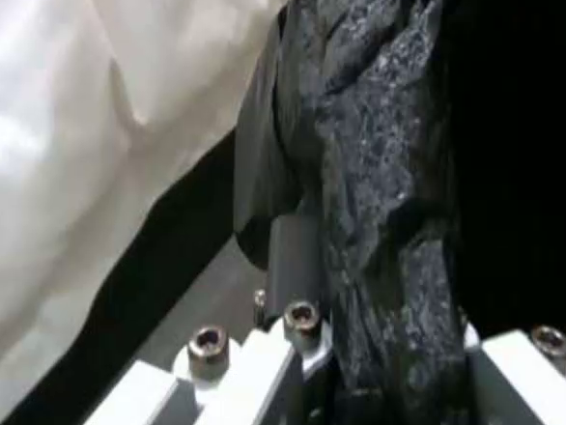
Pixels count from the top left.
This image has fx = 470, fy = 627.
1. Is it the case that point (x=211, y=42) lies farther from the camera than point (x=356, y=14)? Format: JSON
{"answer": true}
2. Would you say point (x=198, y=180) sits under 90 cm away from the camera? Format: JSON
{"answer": true}
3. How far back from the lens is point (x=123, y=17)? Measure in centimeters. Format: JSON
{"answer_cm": 28.4}
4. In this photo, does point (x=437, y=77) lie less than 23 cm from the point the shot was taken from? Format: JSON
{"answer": true}
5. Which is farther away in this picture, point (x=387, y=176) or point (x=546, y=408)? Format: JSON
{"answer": "point (x=387, y=176)"}
